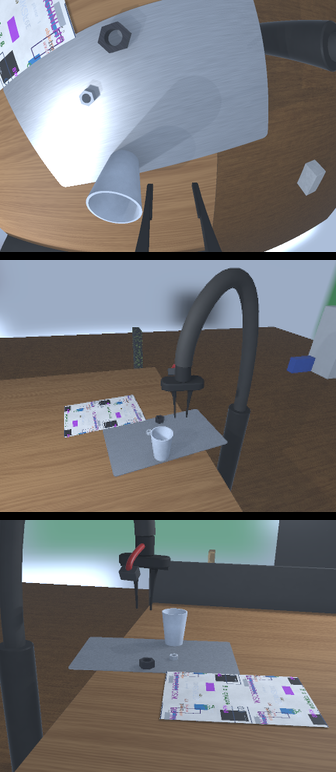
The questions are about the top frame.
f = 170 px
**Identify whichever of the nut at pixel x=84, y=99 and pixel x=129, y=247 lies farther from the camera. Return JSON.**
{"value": "pixel x=129, y=247"}

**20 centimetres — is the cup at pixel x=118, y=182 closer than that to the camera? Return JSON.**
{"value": true}

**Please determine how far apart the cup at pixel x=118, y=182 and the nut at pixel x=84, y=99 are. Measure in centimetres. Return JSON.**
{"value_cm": 11.5}

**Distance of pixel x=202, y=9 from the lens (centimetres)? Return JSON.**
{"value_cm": 16.0}

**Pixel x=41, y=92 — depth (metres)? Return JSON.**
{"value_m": 0.189}

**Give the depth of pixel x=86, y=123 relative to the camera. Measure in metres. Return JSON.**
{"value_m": 0.216}

